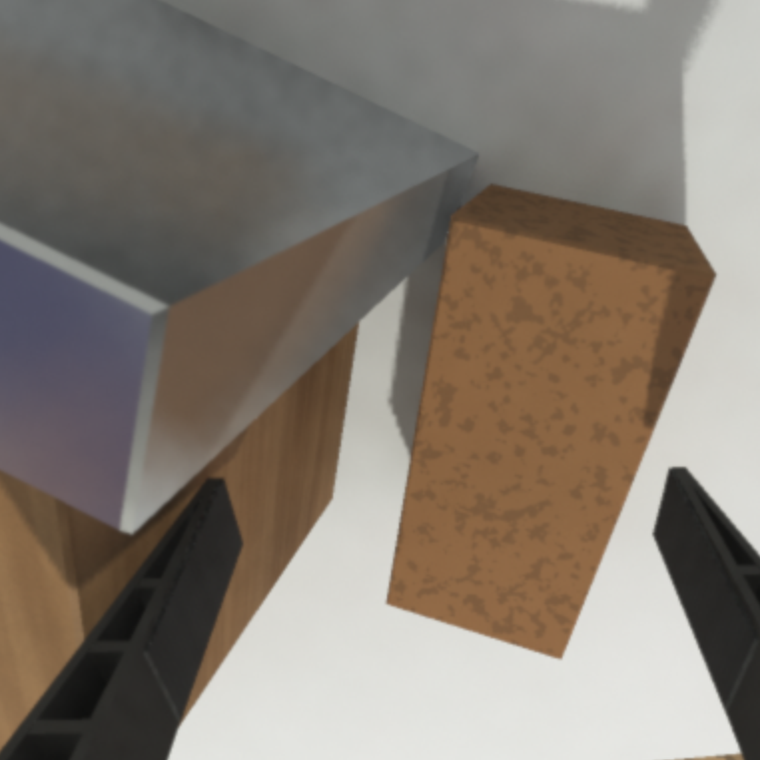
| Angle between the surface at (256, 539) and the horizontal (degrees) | 90 |
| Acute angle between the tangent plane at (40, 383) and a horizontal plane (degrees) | 0 |
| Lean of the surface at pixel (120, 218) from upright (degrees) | 0 |
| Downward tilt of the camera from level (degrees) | 58 |
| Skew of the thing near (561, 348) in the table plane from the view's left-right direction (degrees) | 83 |
